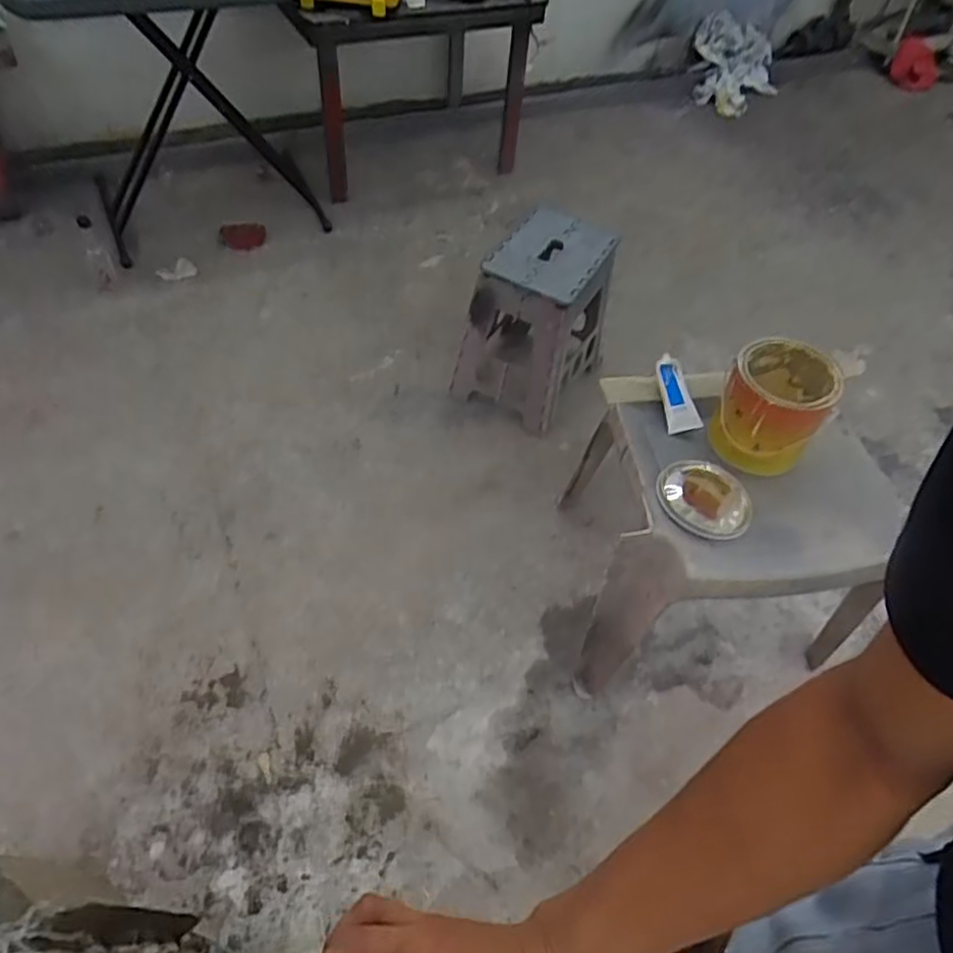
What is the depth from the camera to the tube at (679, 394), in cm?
117.1
